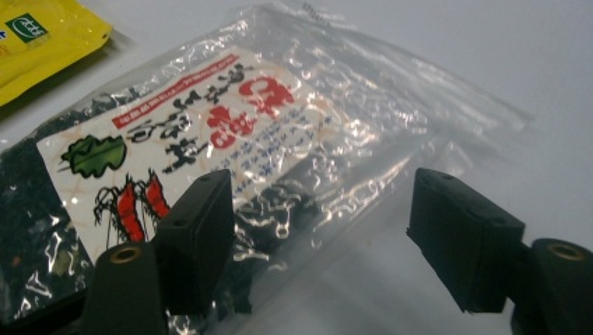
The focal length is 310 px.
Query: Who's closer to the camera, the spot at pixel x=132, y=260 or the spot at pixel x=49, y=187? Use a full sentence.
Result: Between the spot at pixel x=132, y=260 and the spot at pixel x=49, y=187, the one more in the foreground is the spot at pixel x=132, y=260.
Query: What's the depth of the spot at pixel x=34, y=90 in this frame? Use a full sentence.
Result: The image puts the spot at pixel x=34, y=90 at a depth of 22.2 cm.
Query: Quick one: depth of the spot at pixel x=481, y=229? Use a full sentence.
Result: The distance from the camera to the spot at pixel x=481, y=229 is 6.7 cm.
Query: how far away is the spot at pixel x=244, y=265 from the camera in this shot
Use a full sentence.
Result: The spot at pixel x=244, y=265 has a depth from the camera of 13.6 cm.
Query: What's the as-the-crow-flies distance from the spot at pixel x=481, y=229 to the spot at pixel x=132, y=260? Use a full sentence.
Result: The vector from the spot at pixel x=481, y=229 to the spot at pixel x=132, y=260 has a length of 7.5 cm.
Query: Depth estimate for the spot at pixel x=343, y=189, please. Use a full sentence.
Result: Relative to the camera, the spot at pixel x=343, y=189 sits at a depth of 15.4 cm.
